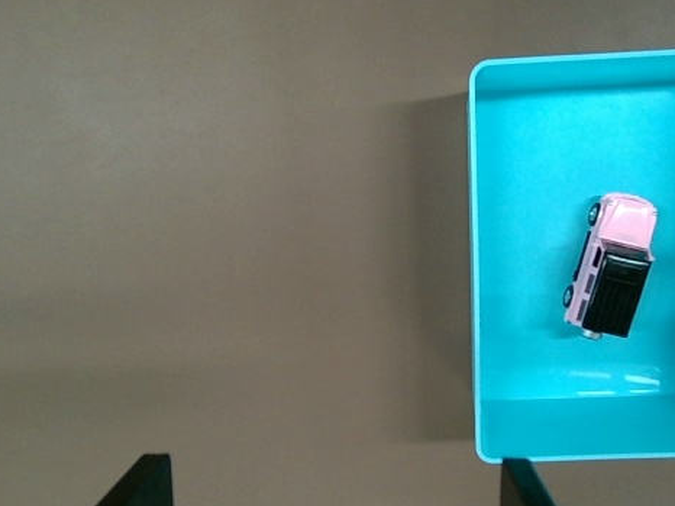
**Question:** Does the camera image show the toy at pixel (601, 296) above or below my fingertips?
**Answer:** above

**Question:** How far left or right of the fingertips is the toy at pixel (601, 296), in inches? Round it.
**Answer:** 8 inches to the right

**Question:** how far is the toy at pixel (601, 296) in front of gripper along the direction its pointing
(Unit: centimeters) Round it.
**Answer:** 32 centimeters

